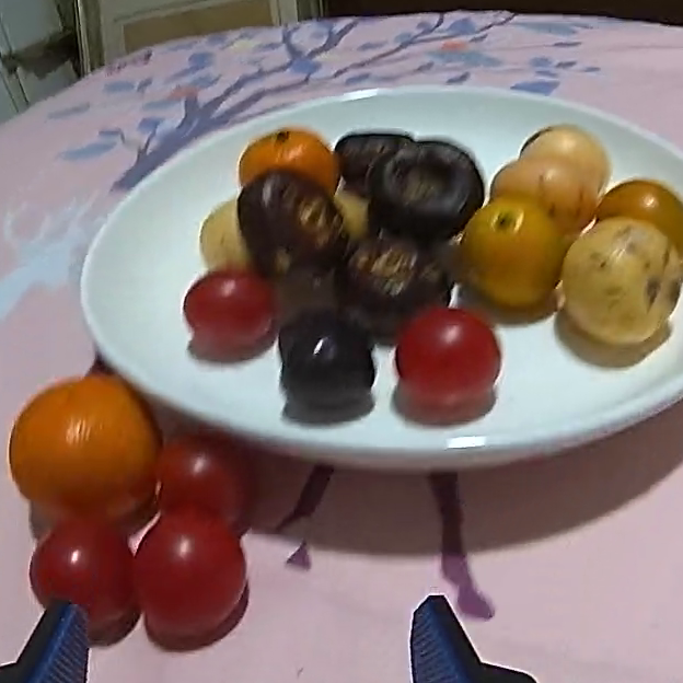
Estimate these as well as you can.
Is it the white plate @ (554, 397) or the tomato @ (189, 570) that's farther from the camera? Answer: the white plate
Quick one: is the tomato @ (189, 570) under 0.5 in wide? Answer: no
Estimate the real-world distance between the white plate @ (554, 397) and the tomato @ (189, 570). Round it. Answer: about 12 cm
